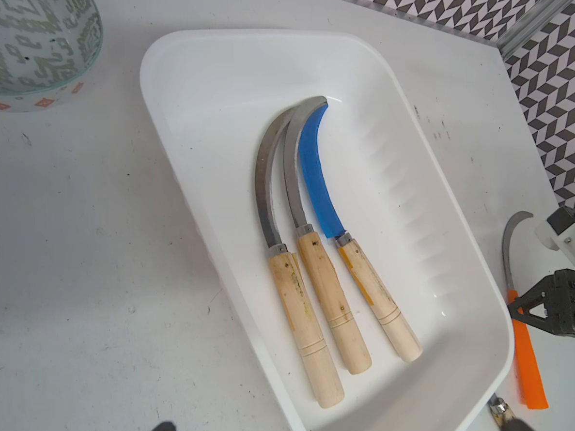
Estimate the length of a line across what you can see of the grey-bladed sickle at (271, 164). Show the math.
Actual size: about 12.8 cm
Edge pixels: (265, 239), (276, 118)
Size in the image = sqrt((276 - 265)^2 + (239 - 118)^2) = 121 px
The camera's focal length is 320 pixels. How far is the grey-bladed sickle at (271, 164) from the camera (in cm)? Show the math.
Depth = focal length * actual size / size in the image = 320 * 12.8 / 121 = 33.9 cm
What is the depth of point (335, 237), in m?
0.340
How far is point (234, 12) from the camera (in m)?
0.368
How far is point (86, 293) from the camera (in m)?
0.230
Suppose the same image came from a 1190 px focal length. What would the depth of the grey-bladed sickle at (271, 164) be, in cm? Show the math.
Depth = focal length * actual size / size in the image = 1190 * 12.8 / 121 = 125.9 cm
